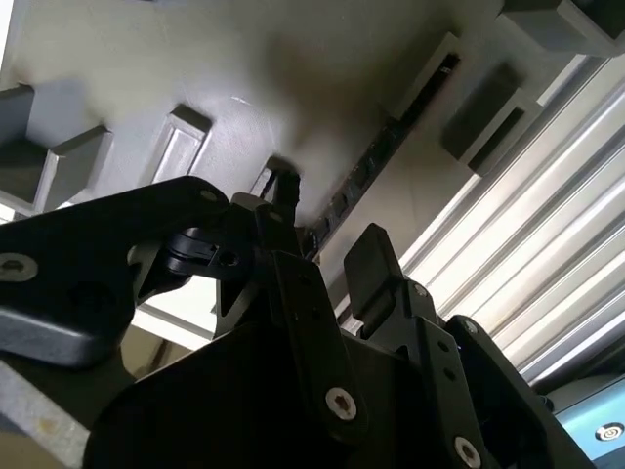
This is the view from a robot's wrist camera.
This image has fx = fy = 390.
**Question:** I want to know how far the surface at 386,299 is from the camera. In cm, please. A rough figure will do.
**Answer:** About 12 centimeters.

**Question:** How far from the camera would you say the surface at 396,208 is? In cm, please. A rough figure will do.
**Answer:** 20 centimeters.

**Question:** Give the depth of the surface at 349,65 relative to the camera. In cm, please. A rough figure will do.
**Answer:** That's 16 centimeters.

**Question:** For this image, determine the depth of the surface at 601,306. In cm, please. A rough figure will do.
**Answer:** About 24 centimeters.

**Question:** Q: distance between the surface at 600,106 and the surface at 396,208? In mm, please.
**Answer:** Estimated: 105 millimeters.

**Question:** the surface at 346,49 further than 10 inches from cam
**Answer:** No.

